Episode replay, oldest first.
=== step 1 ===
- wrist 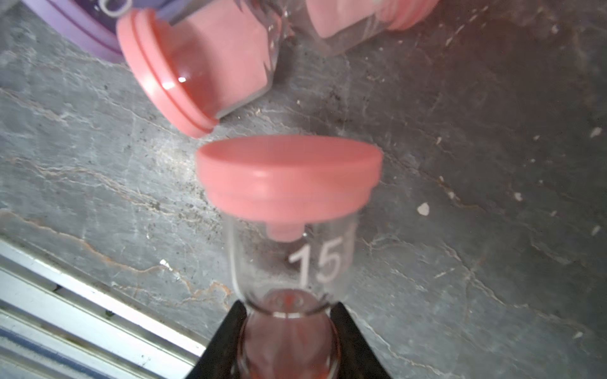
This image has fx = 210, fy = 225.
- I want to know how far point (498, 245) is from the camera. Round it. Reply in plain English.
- As far as I can tell, point (498, 245) is 13 centimeters from the camera.
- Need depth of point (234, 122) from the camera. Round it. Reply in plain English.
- Looking through the camera, point (234, 122) is about 11 centimeters away.
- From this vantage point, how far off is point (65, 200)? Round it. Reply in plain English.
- Point (65, 200) sits 12 centimeters from the camera.
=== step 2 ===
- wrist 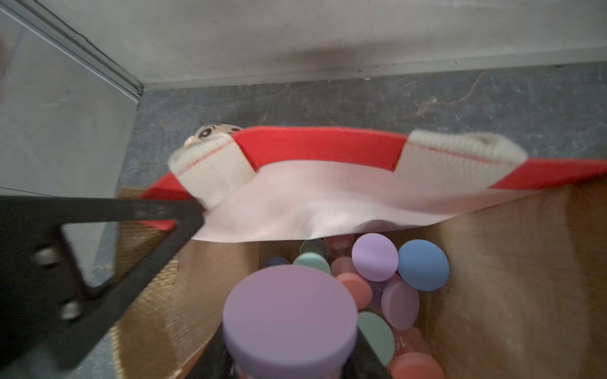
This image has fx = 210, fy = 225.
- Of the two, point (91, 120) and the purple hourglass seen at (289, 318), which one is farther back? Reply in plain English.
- In terms of distance to the camera, between point (91, 120) and the purple hourglass seen at (289, 318) the larger belongs to point (91, 120).
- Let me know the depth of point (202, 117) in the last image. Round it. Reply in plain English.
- Along the camera's viewing axis, point (202, 117) in the last image is 44 centimeters out.
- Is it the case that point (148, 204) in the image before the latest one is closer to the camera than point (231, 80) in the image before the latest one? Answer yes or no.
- No.
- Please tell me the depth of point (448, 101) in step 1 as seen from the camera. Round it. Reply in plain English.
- Point (448, 101) in step 1 has a depth from the camera of 11 centimeters.
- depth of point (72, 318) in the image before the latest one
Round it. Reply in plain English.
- The range from the camera to point (72, 318) in the image before the latest one is 14 centimeters.
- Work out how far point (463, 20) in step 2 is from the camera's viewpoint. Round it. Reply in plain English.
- Point (463, 20) in step 2 sits 27 centimeters from the camera.
